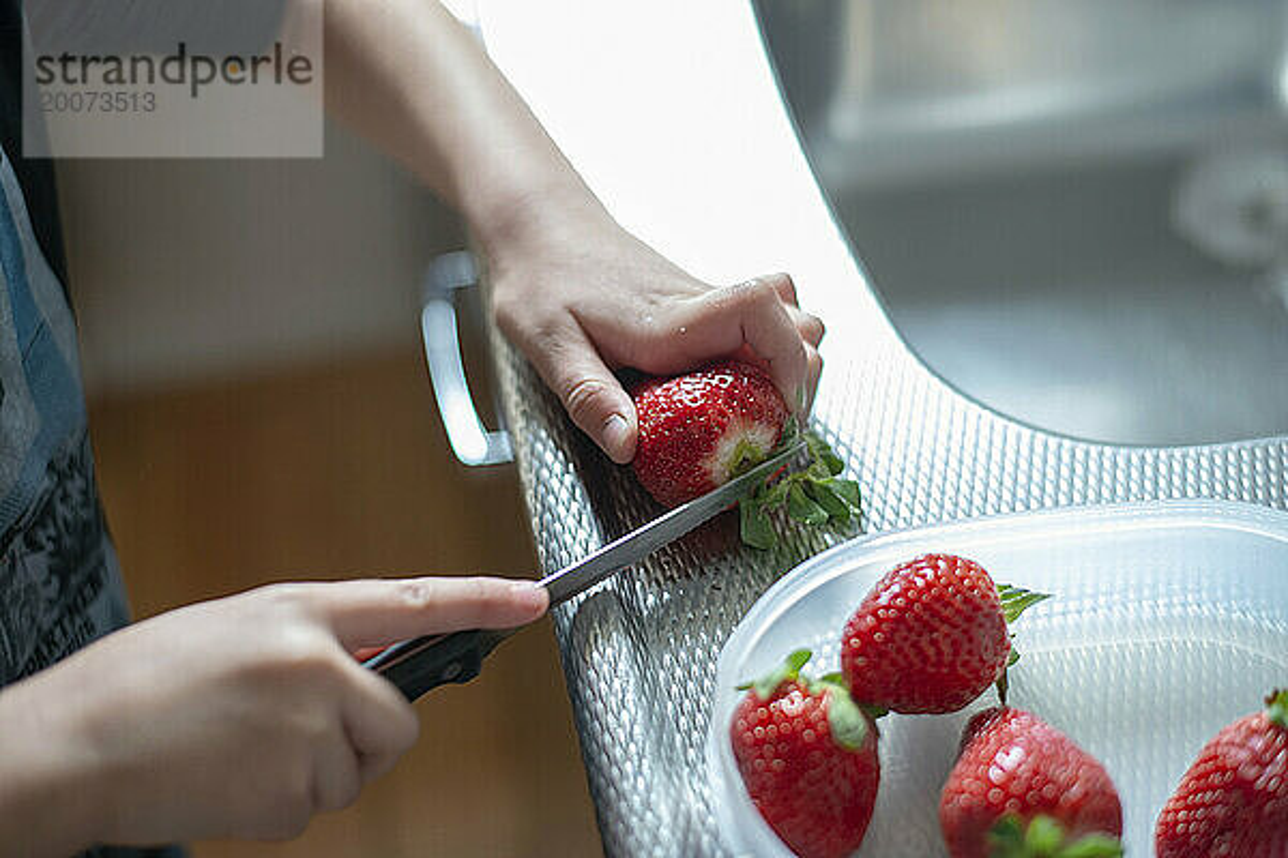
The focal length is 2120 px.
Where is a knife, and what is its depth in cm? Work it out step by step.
Position in the image: (561, 586)
Opposite edges: (389, 681), (801, 449)
Span in the image = √((801 − 389)² + (681 − 449)²) = 473 px
Physical span ≈ 13.1 cm
Depth = focal length × physical span ÷ span in the image = 2120 × 13.1 ÷ 473 = 58.7 cm
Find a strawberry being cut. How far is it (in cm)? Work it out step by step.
Position in the image: (733, 445)
Opposite edges: (632, 395), (857, 513)
Span in the image = √((857 − 632)² + (513 − 395)²) = 254 px
Physical span ≈ 7.7 cm
Depth = focal length × physical span ÷ span in the image = 2120 × 7.7 ÷ 254 = 64.3 cm
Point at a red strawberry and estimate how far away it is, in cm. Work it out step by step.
Position in the image: (930, 635)
Opposite edges: (846, 678), (1037, 593)
Span in the image = √((1037 − 846)² + (678 − 593)²) = 209 px
Physical span ≈ 5.7 cm
Depth = focal length × physical span ÷ span in the image = 2120 × 5.7 ÷ 209 = 57.8 cm
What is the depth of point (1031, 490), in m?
0.657
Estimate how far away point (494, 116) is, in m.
0.739
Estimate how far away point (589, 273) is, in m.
0.683
